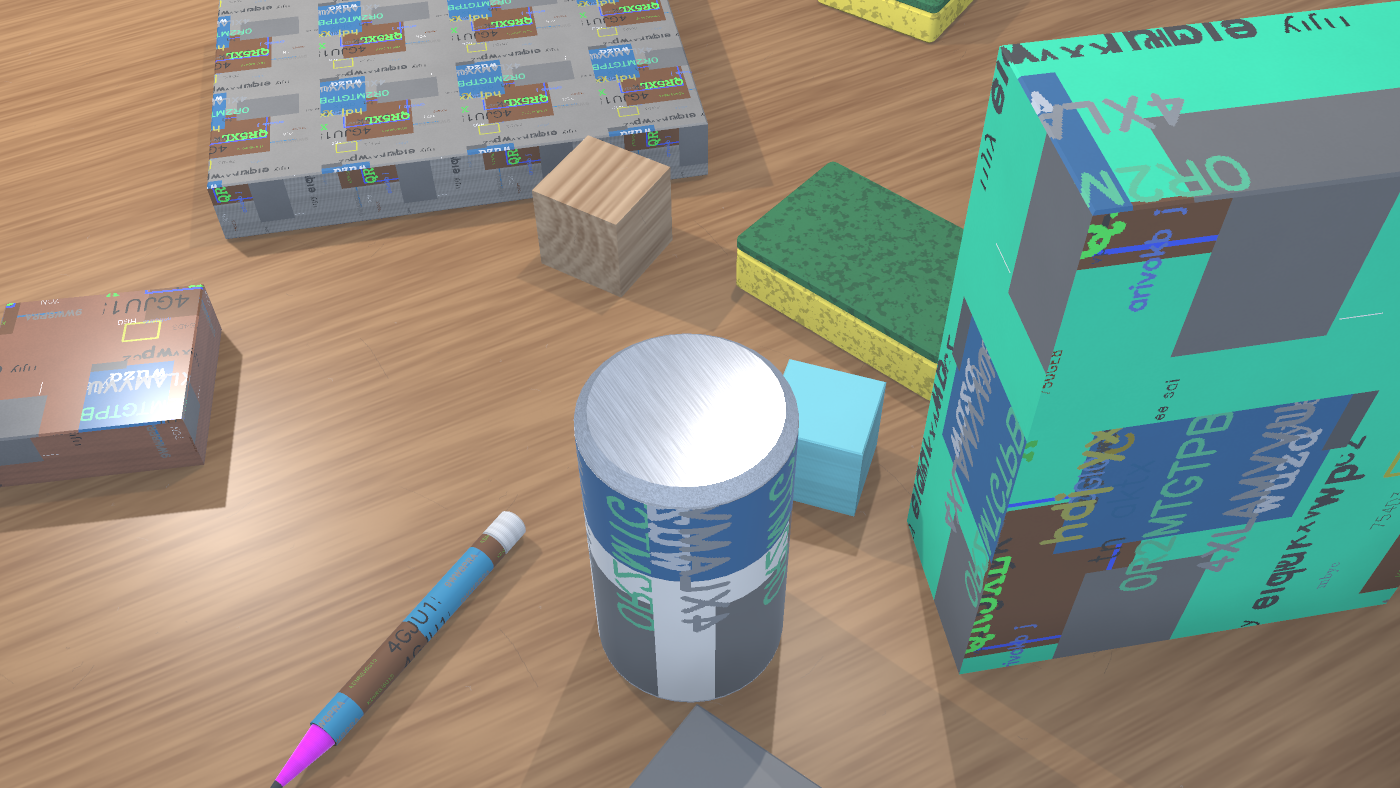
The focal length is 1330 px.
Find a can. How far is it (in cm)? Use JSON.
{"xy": [688, 511], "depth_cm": 37.0}
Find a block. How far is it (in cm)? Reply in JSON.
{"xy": [834, 434], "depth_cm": 48.6}
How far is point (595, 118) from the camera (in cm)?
61.9
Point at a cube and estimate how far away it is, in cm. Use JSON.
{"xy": [603, 215], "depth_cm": 55.9}
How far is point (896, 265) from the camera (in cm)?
55.7
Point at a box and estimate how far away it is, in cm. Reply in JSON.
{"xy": [106, 384], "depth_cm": 51.8}
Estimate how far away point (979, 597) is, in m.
0.429
